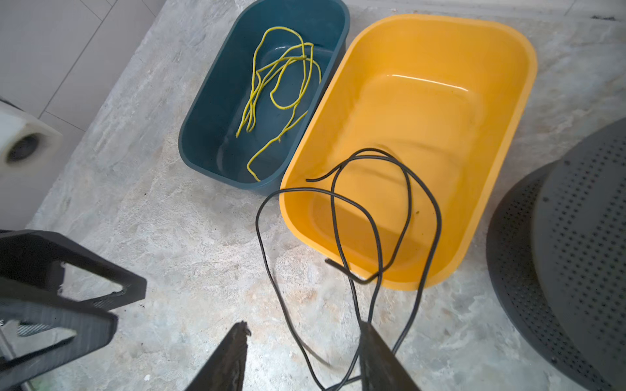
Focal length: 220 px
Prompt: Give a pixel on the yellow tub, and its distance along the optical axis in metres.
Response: <440, 101>, 0.256m

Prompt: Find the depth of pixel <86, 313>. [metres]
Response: About 0.113m.

